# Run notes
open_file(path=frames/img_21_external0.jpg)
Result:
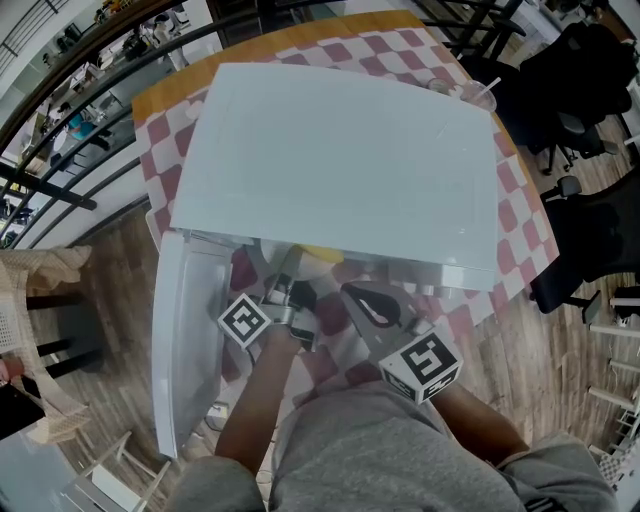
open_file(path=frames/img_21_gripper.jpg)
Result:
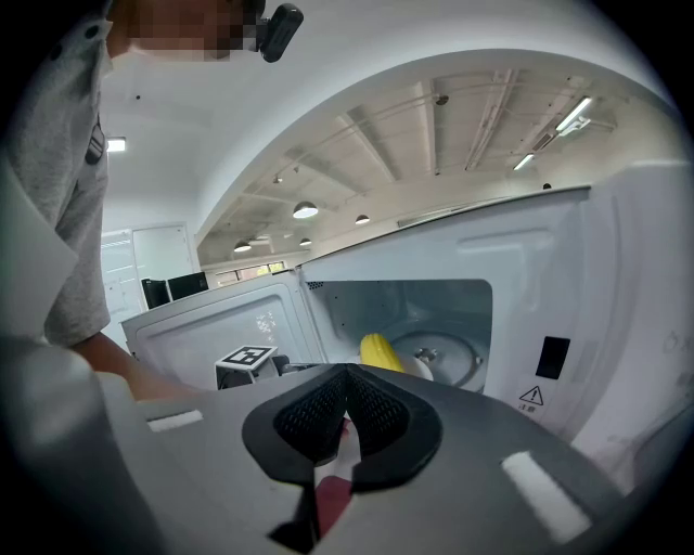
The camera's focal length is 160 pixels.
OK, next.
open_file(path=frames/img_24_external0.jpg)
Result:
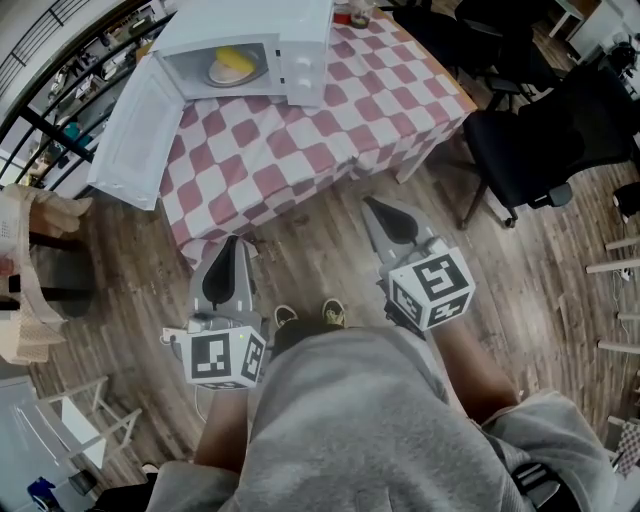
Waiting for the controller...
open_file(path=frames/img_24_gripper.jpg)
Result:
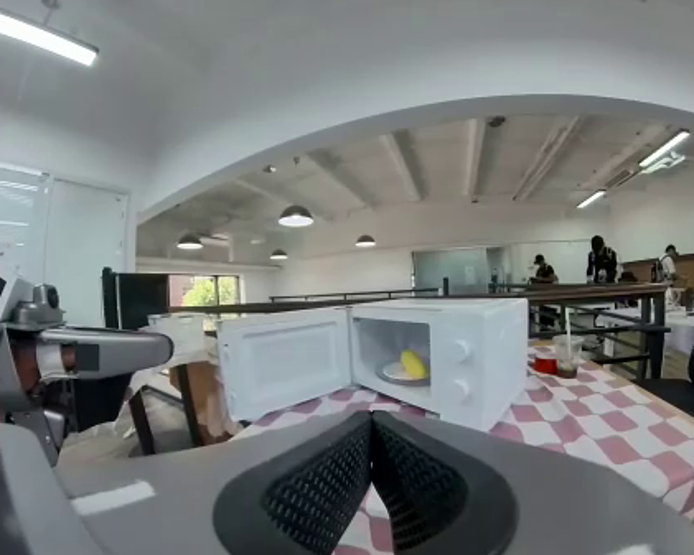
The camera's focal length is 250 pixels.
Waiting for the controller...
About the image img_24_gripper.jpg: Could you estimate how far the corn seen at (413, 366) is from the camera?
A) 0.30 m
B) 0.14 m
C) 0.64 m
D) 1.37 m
C
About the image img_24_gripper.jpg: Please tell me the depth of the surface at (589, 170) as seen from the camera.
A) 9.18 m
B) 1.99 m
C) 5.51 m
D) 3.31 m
D
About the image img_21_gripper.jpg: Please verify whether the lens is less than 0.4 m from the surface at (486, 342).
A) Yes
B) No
A
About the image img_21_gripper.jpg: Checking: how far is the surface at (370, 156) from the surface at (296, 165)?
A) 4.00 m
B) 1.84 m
B
